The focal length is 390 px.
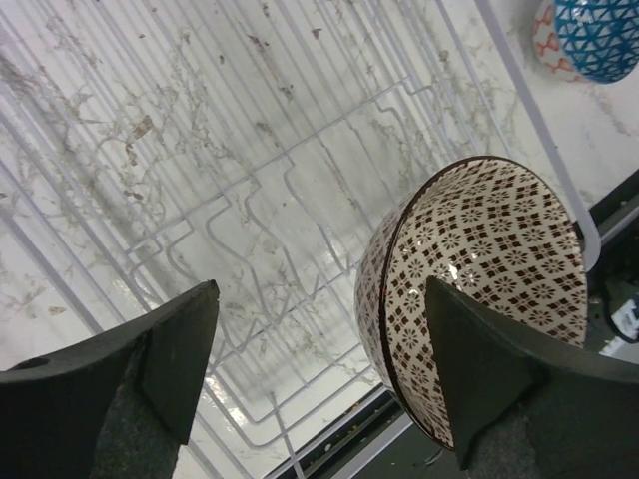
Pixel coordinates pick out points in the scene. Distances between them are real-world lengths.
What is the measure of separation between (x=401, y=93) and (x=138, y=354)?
339 millimetres

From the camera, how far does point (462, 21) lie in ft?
1.24

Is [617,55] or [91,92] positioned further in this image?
[617,55]

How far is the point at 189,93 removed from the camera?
307 mm

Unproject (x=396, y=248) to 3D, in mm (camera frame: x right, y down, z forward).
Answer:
(34, 4, 187)

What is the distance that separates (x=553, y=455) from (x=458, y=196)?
0.13 meters

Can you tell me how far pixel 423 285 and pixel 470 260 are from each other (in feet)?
0.09

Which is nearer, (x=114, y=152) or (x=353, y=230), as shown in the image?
(x=114, y=152)

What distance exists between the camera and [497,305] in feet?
0.65

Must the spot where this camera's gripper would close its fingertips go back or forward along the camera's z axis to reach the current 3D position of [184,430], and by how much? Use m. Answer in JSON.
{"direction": "back", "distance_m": 0.035}

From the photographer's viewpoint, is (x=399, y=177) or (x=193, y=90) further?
(x=399, y=177)

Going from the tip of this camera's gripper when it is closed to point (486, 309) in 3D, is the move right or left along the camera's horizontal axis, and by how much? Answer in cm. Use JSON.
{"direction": "right", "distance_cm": 4.5}

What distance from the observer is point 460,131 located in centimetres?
38.3

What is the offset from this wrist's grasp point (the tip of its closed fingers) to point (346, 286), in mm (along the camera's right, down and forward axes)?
(21, 23, 206)

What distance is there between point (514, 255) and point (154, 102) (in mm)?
275

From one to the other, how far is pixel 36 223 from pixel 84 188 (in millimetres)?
41

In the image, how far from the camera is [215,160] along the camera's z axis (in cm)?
31.5

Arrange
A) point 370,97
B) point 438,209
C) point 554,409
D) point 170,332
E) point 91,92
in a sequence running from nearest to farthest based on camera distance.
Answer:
point 554,409 → point 170,332 → point 438,209 → point 91,92 → point 370,97

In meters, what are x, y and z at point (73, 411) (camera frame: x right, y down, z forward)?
(-0.042, 0.029, 0.065)

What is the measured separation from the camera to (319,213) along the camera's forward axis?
13.53 inches

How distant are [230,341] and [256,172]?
5.64 inches

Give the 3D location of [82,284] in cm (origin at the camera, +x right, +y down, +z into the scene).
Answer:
(-18.3, 3.3, 29.1)

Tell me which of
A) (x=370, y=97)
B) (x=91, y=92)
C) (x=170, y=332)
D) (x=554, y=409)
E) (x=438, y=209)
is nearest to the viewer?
(x=554, y=409)

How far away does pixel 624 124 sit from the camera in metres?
0.45

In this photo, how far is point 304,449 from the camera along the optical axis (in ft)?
1.15

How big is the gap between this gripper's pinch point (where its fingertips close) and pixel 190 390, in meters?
0.06

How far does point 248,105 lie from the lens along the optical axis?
0.32 metres
